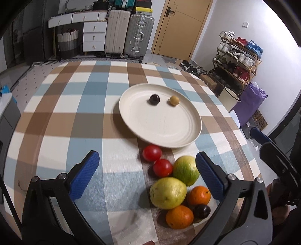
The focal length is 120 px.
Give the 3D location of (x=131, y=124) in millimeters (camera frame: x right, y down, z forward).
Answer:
(-37, 14, 274)

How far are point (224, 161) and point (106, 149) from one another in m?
0.312

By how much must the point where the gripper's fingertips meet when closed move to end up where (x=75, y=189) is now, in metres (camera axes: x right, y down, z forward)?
(-0.048, 0.013, -0.075)

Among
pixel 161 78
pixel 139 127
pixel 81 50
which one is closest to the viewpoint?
pixel 139 127

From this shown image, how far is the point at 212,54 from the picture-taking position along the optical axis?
6.343 ft

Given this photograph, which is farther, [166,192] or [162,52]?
[162,52]

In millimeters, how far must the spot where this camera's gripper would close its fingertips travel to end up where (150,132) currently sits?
142

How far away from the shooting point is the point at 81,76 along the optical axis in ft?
1.204

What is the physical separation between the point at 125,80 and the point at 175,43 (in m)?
2.570

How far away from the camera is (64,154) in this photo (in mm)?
181

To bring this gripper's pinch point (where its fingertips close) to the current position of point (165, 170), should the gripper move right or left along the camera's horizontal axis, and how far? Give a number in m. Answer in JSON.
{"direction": "right", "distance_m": 0.031}

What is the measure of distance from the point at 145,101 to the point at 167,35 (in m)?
2.563

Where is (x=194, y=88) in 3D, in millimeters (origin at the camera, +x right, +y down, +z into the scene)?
(221, -140, 506)

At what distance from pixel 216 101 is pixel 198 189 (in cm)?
45.9

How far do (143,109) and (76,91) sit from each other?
0.722 ft

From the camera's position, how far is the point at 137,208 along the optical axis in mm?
154

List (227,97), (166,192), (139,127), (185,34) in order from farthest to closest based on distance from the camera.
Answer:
(185,34) → (227,97) → (139,127) → (166,192)

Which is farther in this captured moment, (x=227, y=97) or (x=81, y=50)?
(x=81, y=50)

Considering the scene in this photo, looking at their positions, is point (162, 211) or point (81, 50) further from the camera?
point (81, 50)

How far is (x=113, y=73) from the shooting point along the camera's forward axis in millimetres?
422

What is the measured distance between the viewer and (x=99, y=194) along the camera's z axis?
6.11 inches

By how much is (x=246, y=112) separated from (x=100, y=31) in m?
2.523

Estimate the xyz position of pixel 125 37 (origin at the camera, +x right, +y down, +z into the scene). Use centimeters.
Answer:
(-36.6, -136.0, 159.8)

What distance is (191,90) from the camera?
48.6 centimetres

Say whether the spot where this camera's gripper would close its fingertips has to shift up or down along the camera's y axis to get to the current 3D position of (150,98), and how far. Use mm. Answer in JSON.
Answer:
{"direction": "up", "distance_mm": 91}

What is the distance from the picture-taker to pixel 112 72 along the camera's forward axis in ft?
1.405

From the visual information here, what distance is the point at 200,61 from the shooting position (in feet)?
7.755
